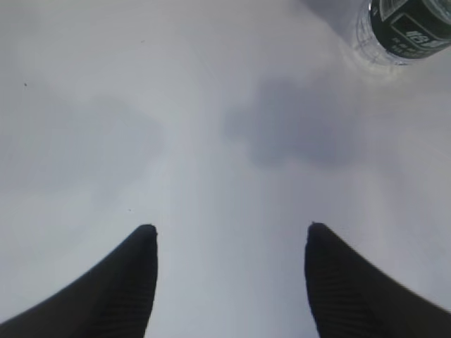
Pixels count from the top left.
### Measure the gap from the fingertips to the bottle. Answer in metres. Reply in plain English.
Close to 0.177 m.

